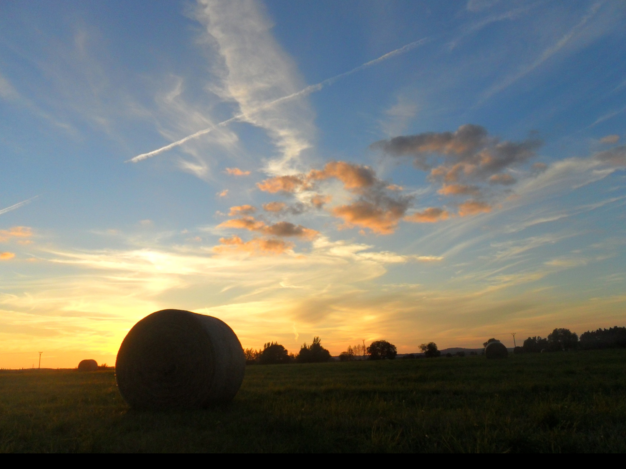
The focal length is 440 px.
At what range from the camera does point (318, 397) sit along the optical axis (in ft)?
34.5

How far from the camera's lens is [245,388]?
1427cm

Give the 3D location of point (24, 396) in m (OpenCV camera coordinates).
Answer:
(-8.13, 4.60, 12.42)

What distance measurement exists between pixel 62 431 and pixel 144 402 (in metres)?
3.69

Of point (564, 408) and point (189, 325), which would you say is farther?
point (189, 325)

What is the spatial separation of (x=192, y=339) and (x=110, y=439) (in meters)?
4.71

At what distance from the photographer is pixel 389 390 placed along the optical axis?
11213 millimetres

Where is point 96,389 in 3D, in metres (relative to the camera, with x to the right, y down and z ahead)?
(-7.22, 5.19, 14.62)

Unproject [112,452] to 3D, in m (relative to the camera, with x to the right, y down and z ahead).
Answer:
(-2.50, 2.74, 5.49)

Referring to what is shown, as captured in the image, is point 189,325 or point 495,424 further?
point 189,325

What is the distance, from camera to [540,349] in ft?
235

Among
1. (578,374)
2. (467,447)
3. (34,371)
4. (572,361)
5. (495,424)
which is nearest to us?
(467,447)

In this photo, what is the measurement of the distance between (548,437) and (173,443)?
192 inches

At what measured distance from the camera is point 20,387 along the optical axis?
1684cm

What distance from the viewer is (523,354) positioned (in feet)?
158

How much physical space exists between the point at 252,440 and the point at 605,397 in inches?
283

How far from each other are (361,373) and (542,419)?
1453cm

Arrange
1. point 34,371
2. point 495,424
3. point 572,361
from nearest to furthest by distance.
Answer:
1. point 495,424
2. point 572,361
3. point 34,371

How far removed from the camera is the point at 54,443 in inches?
233

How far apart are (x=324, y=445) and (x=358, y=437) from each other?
2.09 feet

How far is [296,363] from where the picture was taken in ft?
199

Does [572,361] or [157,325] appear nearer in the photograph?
[157,325]

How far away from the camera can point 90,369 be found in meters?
40.7
